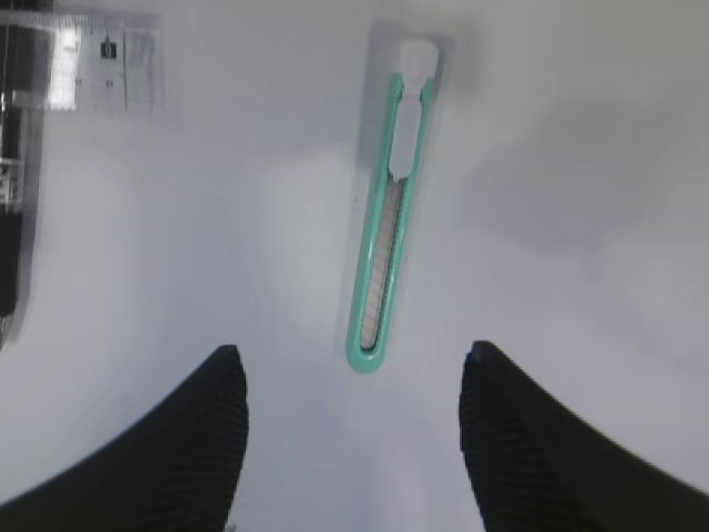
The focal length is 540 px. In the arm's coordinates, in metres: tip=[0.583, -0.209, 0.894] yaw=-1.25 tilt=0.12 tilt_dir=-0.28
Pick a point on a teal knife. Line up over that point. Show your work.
Teal knife: at (382, 233)
Going straight down, the gripper lands at: (329, 229)
Error right in the picture ≈ 0.021 m
Error up in the picture ≈ -0.002 m
Picture right, in the arm's axes = (cos(yaw), sin(yaw)) = (cos(-1.25), sin(-1.25)) = (0.315, -0.949)
Picture up, in the arm's axes = (-sin(yaw), cos(yaw)) = (0.949, 0.315)
Move = error right × picture right + error up × picture up = 0.021 × (0.315, -0.949) + (-0.002) × (0.949, 0.315) = (0.005, -0.021) m
New position = tip + move = (0.583, -0.209) + (0.005, -0.021) = (0.588, -0.230) m
Length of the move = √(0.005² + (-0.021)²) = 0.022 m
Already lined up (within 0.02 m)? 0.022 ≥ 0.02, so no
